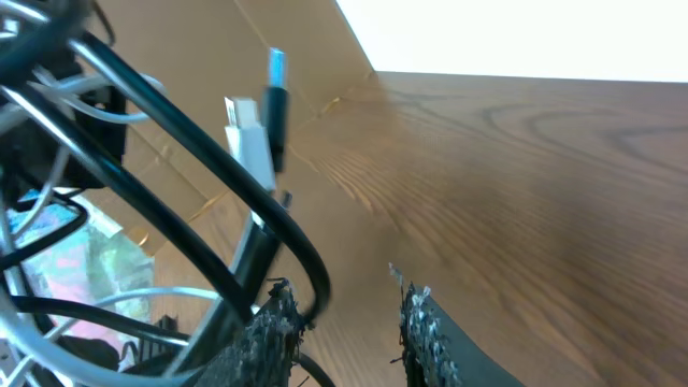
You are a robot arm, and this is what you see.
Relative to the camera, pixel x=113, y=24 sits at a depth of 75.3 centimeters.
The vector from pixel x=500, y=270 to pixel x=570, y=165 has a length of 16.2 centimeters.
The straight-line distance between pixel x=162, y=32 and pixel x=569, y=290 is 90.2 centimeters.
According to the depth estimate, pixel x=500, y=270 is 36.1 centimeters from the camera.
